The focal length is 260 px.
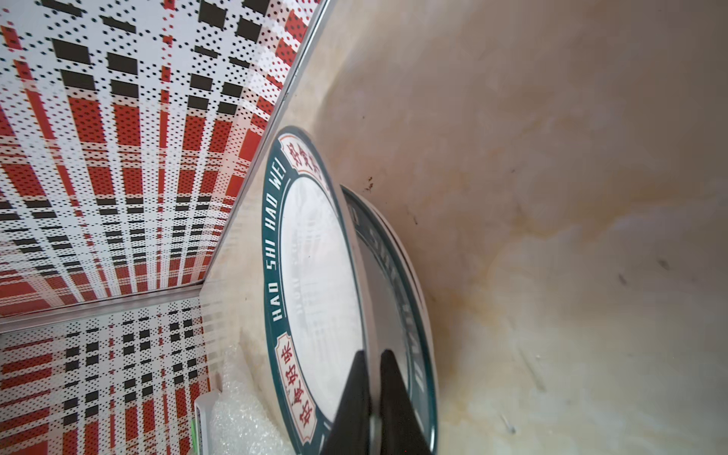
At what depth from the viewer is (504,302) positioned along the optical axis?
0.114 metres

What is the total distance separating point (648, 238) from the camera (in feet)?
0.265

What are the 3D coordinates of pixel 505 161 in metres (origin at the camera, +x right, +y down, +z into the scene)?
(0.062, -0.026, 0.113)

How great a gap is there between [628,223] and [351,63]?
0.619 ft

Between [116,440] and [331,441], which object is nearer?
[331,441]

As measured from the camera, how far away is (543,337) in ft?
0.338

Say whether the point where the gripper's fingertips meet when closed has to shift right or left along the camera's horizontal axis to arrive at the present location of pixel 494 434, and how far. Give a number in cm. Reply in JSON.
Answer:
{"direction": "right", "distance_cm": 5.9}

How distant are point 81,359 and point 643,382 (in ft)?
3.349

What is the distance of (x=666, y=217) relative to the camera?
78 millimetres

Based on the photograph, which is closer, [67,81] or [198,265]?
[67,81]

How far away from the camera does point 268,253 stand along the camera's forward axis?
0.748 feet

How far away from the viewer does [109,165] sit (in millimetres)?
347

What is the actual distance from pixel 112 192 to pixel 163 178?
74mm

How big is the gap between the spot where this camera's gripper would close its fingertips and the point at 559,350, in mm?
75

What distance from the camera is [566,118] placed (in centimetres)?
9.6

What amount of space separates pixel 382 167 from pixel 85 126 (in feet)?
1.185

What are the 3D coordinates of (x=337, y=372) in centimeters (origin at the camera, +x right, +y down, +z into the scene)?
(-1.7, 8.6, 15.8)

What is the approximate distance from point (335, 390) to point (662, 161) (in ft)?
0.585

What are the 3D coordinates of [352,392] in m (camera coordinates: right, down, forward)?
(-0.003, 0.045, 0.073)

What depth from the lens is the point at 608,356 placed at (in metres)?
0.089

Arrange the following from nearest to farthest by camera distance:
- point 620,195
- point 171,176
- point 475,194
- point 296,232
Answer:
1. point 620,195
2. point 475,194
3. point 296,232
4. point 171,176

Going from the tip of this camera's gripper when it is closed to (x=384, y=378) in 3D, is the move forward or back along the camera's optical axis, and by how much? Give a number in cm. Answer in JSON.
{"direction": "back", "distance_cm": 2.1}

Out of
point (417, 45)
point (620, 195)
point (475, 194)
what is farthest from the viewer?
point (417, 45)

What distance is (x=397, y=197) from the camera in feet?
0.523

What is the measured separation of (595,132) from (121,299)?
100.3 centimetres

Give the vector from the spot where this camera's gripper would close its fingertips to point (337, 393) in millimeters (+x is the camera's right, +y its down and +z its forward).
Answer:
(-17, 47, 62)

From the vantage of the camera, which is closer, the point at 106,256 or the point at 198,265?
the point at 106,256
